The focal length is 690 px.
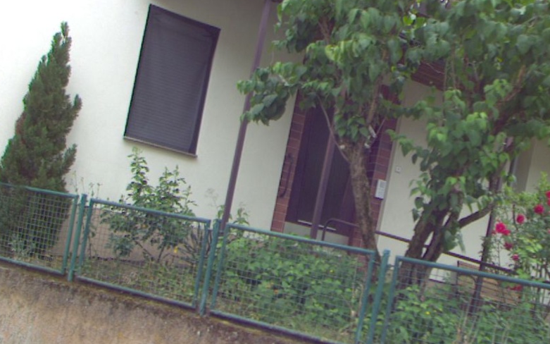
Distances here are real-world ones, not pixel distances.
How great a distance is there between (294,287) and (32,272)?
2.62 m

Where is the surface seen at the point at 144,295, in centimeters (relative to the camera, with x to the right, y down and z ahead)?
(-116, 105, 612)

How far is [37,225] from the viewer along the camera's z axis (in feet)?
22.9

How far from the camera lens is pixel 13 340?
653 cm

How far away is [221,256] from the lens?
6946 millimetres

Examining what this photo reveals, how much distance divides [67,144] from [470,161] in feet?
14.6

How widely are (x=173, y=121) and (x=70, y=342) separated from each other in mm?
3066

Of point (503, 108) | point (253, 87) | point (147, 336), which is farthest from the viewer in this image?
point (253, 87)

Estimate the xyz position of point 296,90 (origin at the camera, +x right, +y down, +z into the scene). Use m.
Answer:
(0.21, -0.72, 6.63)

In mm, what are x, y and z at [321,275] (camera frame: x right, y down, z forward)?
(425, 909, 6268)

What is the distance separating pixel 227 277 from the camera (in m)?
6.39

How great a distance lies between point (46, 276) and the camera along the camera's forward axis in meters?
6.69

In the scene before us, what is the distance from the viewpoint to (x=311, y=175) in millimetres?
9262

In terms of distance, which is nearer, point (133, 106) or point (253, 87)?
point (253, 87)

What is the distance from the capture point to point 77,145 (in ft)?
25.5

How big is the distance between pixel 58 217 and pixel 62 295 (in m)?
1.11

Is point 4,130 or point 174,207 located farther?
point 4,130

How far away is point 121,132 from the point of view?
7985 mm

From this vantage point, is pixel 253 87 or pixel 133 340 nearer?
pixel 133 340

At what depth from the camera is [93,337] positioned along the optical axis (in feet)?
20.0

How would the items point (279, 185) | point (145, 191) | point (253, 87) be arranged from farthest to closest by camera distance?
point (279, 185) > point (145, 191) > point (253, 87)

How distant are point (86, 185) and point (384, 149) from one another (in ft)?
13.0

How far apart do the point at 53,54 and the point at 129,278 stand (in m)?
2.35
